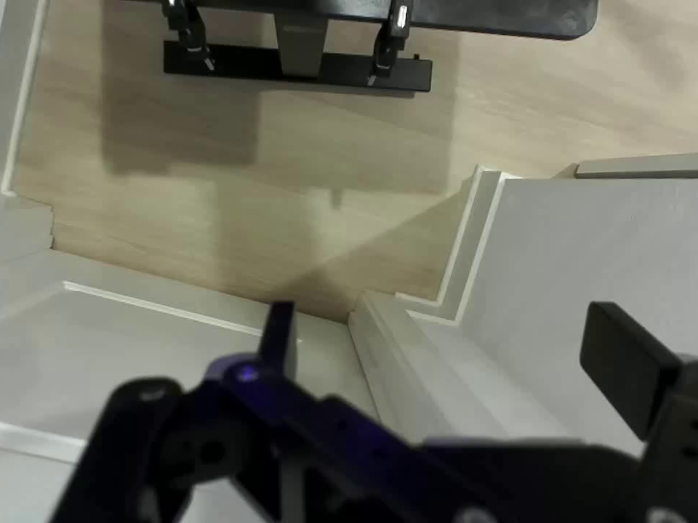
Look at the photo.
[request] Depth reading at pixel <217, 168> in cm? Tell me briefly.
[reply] 143 centimeters.
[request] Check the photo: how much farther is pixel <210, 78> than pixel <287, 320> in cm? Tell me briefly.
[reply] Depth difference is 125 centimeters.
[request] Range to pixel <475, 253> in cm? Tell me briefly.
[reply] Pixel <475, 253> sits about 140 centimeters away.
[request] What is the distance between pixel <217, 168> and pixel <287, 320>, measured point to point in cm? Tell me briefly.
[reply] roughly 136 centimeters
